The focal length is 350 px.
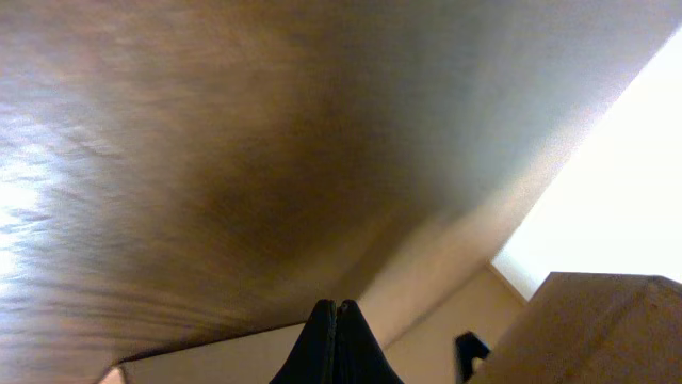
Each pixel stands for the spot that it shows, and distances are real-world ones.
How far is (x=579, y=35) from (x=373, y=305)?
259 mm

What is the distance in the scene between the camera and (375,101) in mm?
106

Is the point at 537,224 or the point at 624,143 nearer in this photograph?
the point at 624,143

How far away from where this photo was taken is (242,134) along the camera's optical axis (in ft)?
0.28

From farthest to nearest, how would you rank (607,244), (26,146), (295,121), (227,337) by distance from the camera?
(607,244), (227,337), (295,121), (26,146)

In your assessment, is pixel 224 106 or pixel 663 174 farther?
pixel 663 174

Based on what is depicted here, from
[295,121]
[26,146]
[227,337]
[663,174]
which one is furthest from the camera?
[663,174]

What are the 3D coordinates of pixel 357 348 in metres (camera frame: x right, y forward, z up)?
(0.003, 0.067, -0.030)

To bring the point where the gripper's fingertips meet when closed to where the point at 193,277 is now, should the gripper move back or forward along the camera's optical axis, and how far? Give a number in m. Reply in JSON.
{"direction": "forward", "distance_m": 0.019}

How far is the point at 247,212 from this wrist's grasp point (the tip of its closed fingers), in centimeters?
4.1

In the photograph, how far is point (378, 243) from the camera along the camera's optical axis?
20.6cm

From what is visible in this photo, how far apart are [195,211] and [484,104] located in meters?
0.13

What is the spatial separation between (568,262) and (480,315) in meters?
0.32

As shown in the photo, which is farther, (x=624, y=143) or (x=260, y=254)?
(x=624, y=143)

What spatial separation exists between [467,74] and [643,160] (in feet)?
1.26

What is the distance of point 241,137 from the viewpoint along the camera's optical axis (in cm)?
8.5

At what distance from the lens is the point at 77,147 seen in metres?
0.06

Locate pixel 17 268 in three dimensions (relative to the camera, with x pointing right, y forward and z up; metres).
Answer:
(-0.069, 0.073, -0.016)

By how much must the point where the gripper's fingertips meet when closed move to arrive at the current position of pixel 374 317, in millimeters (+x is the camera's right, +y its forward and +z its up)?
(37, 282, -102)

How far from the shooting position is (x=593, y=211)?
0.49 m

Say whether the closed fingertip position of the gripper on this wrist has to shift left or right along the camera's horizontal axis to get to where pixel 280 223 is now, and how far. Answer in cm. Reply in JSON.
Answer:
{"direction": "left", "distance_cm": 2.1}

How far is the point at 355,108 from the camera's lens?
102mm

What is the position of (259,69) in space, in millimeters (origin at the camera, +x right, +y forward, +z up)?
(-18, 75, 27)

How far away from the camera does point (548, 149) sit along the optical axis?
12.23 inches

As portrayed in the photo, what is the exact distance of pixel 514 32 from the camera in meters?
0.13

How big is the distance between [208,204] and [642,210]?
523mm

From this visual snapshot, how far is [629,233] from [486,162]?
15.18 inches
